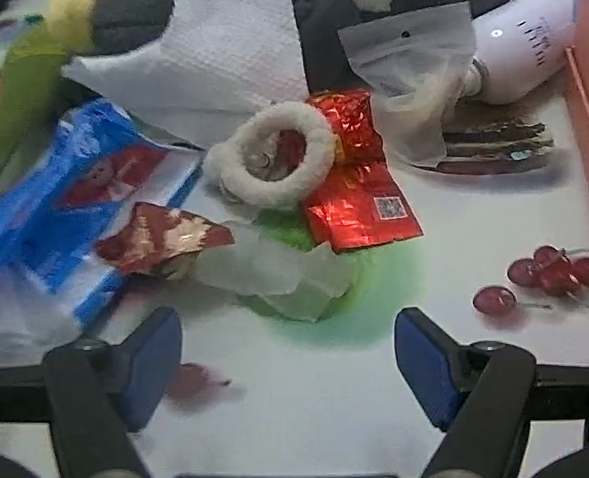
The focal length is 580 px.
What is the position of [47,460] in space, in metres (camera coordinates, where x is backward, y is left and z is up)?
(-0.197, 0.094, -0.087)

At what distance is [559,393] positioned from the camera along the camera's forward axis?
88 mm

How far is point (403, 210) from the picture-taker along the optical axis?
0.288 m

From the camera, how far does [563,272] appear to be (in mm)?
249

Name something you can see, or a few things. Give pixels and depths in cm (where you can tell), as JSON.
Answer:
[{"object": "white fluffy ring", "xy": [278, 156]}, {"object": "white bottle", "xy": [527, 33], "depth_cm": 32.3}, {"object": "white paper towel", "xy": [231, 50], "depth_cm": 30.5}, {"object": "clear pouch", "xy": [410, 65]}]

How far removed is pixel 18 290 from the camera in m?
0.231

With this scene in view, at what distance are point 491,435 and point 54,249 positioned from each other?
0.234 meters

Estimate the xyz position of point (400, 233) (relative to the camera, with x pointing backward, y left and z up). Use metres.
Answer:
(-0.278, -0.051, 0.003)

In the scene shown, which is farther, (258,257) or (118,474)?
(258,257)

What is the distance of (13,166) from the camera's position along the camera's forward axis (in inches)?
13.11

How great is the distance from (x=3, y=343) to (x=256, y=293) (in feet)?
0.388

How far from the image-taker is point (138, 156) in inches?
11.60

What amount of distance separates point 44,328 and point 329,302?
12.6 centimetres

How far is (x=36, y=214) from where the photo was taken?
24.4 centimetres

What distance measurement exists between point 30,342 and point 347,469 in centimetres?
14.6

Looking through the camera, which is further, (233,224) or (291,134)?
(291,134)

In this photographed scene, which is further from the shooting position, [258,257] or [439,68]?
[439,68]

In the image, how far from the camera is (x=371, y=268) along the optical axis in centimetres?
26.5
